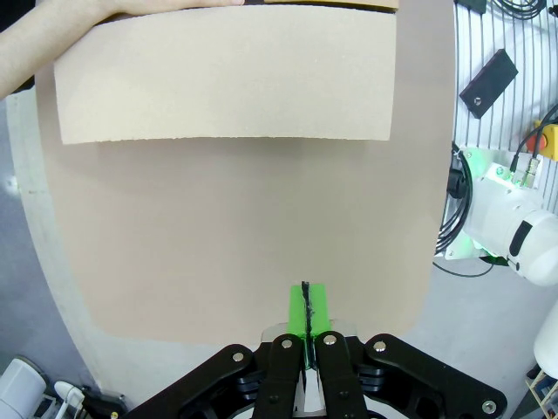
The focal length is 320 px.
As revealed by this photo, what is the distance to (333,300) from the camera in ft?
1.56

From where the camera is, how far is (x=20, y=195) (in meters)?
1.35

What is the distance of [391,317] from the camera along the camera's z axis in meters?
0.49

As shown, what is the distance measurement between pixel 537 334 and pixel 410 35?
2.41 metres

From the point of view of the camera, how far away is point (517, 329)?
5.114ft

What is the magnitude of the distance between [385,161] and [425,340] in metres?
1.59

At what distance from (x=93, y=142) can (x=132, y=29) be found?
21.0cm

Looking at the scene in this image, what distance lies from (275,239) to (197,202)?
11.9 centimetres

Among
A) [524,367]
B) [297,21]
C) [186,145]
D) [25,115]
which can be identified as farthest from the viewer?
[524,367]

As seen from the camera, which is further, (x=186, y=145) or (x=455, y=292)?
(x=455, y=292)

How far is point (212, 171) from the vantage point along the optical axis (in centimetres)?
39.7

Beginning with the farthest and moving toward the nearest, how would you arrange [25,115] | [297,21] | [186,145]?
[25,115], [186,145], [297,21]

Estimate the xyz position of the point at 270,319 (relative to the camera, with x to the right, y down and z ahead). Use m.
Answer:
(-0.010, 0.172, 0.487)

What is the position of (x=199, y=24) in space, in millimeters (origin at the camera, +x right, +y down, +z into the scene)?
(-65, -157, 225)

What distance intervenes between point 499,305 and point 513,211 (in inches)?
57.57

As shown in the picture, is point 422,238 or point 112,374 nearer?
point 422,238

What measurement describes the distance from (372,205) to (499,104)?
1.244 ft

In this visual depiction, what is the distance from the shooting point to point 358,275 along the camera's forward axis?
1.500ft

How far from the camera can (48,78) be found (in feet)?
1.12

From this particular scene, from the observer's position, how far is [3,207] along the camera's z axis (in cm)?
138.0

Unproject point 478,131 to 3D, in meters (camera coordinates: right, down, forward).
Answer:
(0.390, -0.157, 0.511)

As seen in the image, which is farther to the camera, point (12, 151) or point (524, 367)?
point (524, 367)

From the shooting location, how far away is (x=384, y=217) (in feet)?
1.39
